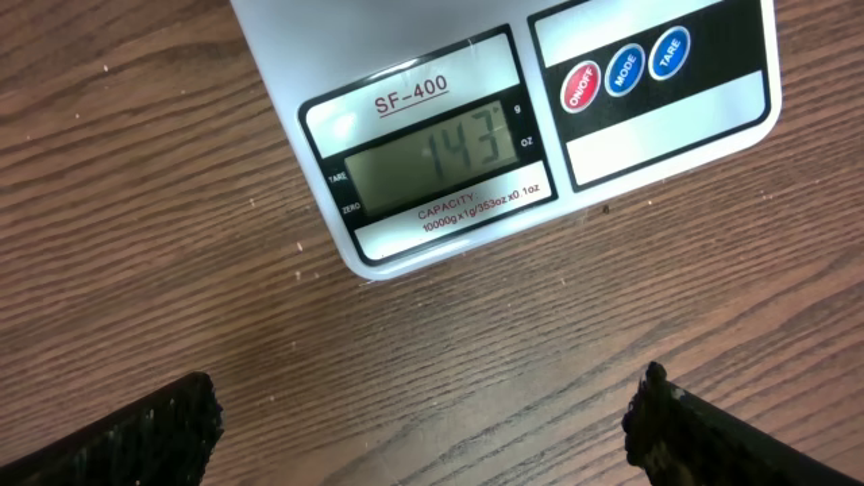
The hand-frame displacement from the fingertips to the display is 0.4 inches left, 1.3 inches up and 2.5 inches forward.
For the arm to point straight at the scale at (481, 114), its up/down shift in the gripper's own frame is 1.9 inches up.
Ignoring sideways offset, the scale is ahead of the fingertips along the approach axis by 2.7 inches.
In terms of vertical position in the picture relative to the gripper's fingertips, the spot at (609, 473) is further down.
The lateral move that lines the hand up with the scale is 0.6 inches right.
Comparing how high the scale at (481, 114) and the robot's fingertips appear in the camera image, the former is higher.
